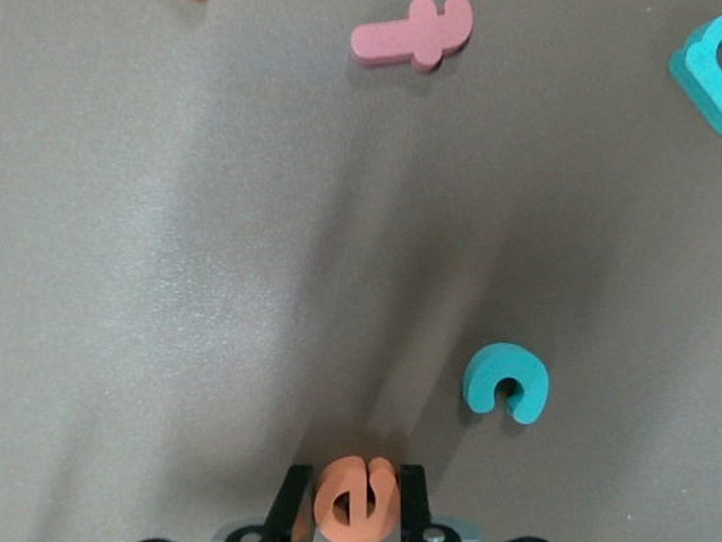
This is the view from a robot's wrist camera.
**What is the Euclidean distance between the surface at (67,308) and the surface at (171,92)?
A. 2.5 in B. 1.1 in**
A. 2.5 in

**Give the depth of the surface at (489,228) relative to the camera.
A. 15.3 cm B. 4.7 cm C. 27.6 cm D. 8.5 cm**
A. 15.3 cm

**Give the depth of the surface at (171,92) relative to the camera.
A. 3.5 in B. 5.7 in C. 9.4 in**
B. 5.7 in

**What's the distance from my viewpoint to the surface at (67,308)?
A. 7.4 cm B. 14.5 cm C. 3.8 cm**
B. 14.5 cm

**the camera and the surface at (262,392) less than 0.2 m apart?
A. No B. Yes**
B. Yes

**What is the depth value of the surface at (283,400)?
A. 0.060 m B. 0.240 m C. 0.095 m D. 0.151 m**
D. 0.151 m

